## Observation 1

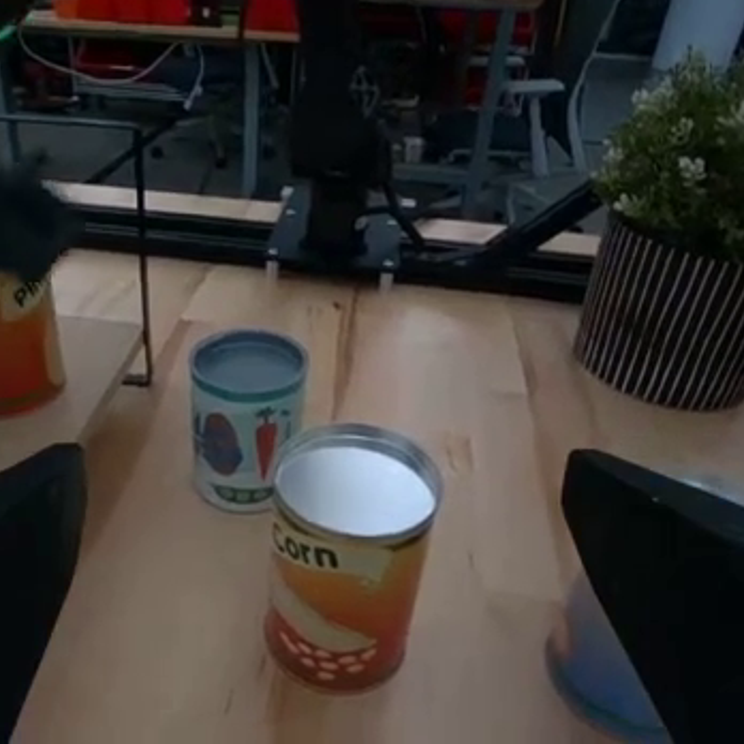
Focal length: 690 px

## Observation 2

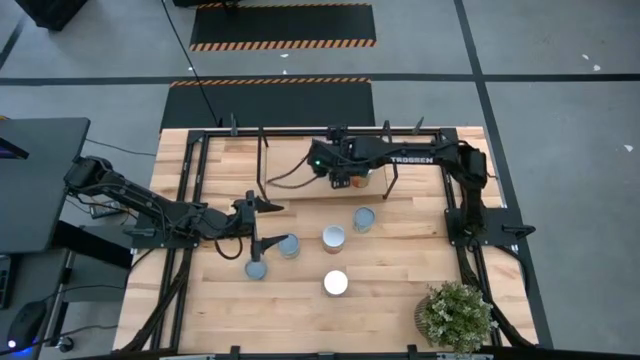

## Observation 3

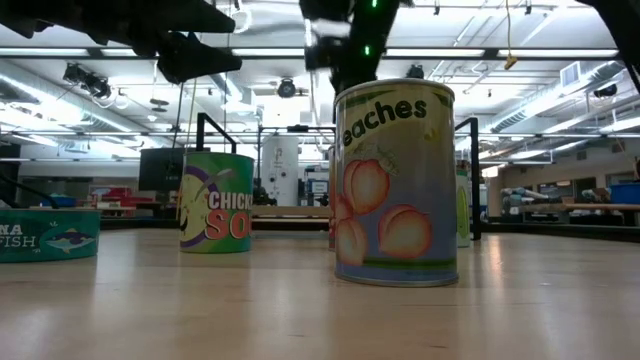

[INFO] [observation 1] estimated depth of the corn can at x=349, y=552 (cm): 26.4
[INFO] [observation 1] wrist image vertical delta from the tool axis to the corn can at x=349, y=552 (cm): 10.2 down
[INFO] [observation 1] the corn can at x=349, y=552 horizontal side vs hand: right
